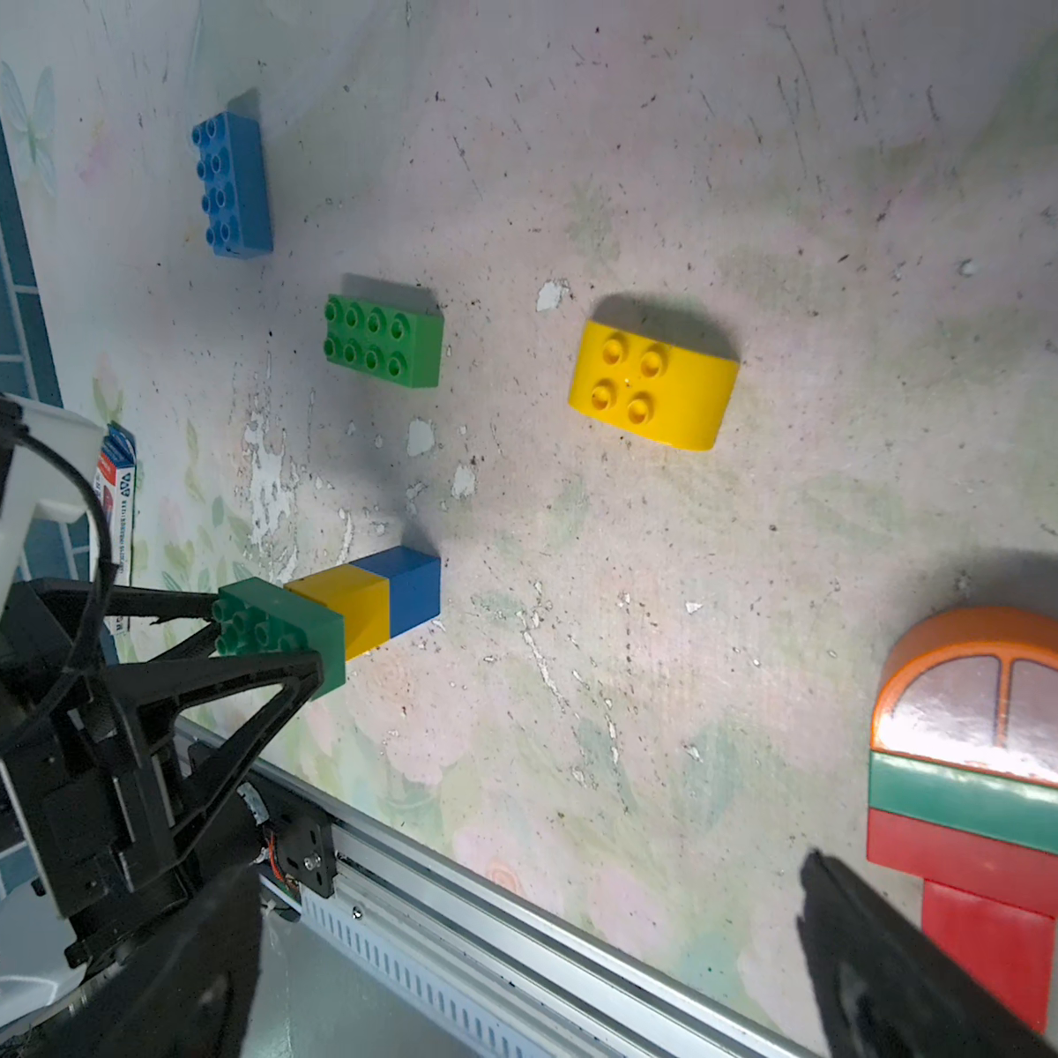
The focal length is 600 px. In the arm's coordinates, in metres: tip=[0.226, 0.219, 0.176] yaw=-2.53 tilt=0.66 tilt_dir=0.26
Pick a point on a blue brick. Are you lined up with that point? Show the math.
Blue brick: pixel (233, 182)
Where the gripper would land if lowered vertically: (780, 599)
Error right in the picture ~ -0.302 m
Error up in the picture ~ 0.175 m
Picture right, in the arm's axes = (cos(yaw), sin(yaw)) = (cos(-2.53), sin(-2.53)) = (-0.819, -0.574)
Picture up, in the arm's axes = (-sin(yaw), cos(yaw)) = (0.574, -0.819)
Move = error right * picture right + error up * picture up = -0.302 * (-0.819, -0.574) + 0.175 * (0.574, -0.819) = (0.348, 0.030) m
Target = tip + move = (0.226, 0.219) + (0.348, 0.030) = (0.574, 0.249) m
Length of the move = sqrt(0.348**2 + 0.030**2) = 0.349 m
Lined up (within 0.02 m)? 0.349 >= 0.02, so no
